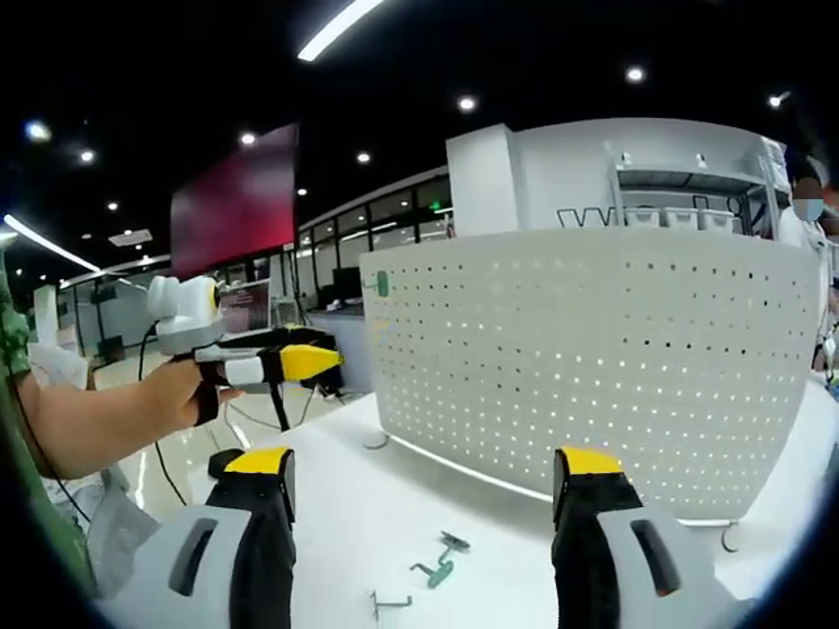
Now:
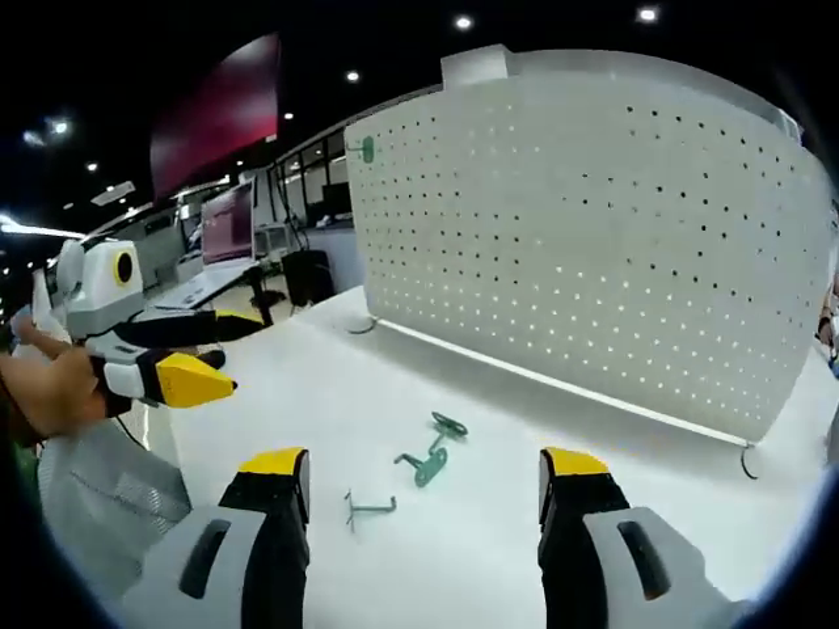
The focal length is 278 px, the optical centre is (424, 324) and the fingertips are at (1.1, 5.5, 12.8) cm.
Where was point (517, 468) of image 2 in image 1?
[519, 574]
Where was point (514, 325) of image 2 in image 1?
[515, 442]
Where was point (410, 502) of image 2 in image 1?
[424, 600]
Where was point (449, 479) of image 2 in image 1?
[456, 583]
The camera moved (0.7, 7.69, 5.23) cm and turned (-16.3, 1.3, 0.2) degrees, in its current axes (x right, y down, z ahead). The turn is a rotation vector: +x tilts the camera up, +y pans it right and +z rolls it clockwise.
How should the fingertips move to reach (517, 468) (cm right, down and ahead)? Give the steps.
Same point in image 1: (519, 574)
Lens distortion: too large to triangulate
Depth ≈ 23.0 cm
Right of the camera ≈ 8.9 cm
Down from the camera ≈ 13.9 cm
From the fingertips = (right, down, depth) - fingertips = (8.9, 13.9, 23.0) - (1.1, 5.5, 12.8) = (7.8, 8.4, 10.2) cm
Between the fingers? no
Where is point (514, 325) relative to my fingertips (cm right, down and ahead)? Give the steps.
Same point in image 1: (515, 442)
Lens distortion: too large to triangulate
Depth ≈ 33.6 cm
Right of the camera ≈ 11.3 cm
Down from the camera ≈ 0.2 cm
From the fingertips = (right, down, depth) - fingertips = (11.3, 0.2, 33.6) - (1.1, 5.5, 12.8) = (10.2, -5.3, 20.8) cm
Between the fingers? no
